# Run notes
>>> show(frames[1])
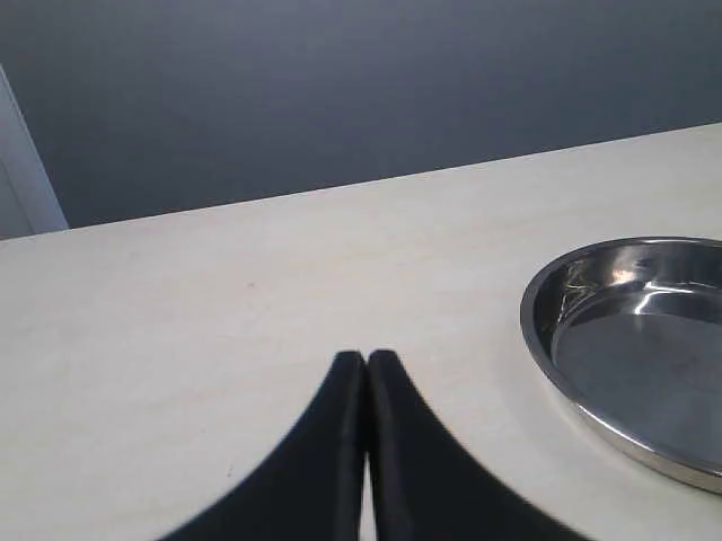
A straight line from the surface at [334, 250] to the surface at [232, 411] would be 22 cm long.
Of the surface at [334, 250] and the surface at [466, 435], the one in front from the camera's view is the surface at [466, 435].
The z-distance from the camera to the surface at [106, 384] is 42 cm.
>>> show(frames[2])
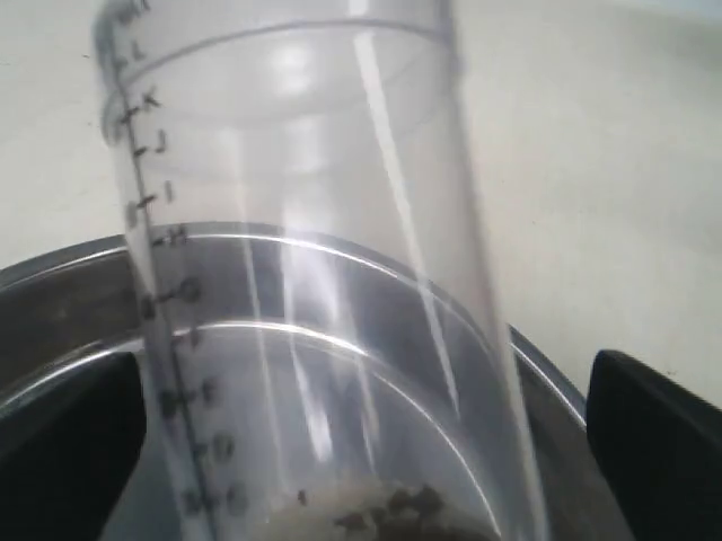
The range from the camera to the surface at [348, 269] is 22 cm.
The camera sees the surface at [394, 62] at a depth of 42 cm.
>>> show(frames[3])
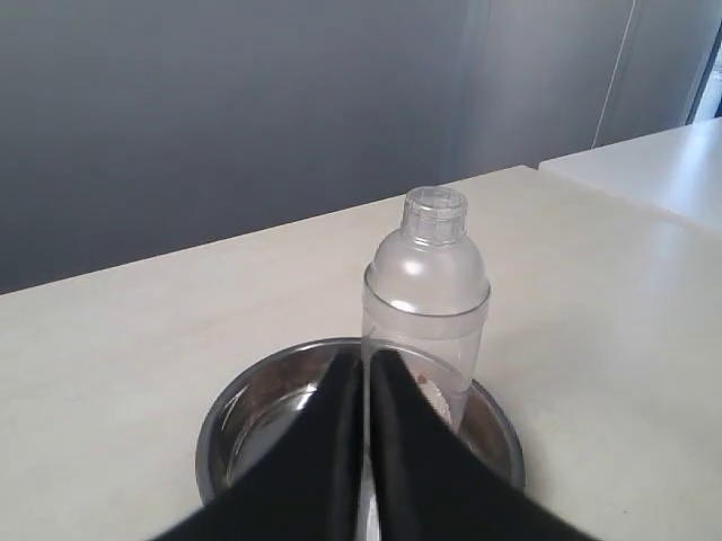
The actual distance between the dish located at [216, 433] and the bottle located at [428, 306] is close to 19 cm.
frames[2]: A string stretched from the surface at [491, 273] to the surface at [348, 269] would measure 9 cm.
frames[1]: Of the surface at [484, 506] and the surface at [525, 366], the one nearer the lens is the surface at [484, 506].
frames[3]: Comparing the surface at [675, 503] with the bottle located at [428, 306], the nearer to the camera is the bottle located at [428, 306].
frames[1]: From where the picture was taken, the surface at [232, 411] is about 38 cm away.
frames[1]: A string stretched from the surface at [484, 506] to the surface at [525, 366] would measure 35 cm.
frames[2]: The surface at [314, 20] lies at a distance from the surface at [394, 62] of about 8 cm.
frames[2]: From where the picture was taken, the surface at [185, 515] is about 17 cm away.
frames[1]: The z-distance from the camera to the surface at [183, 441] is 37 cm.
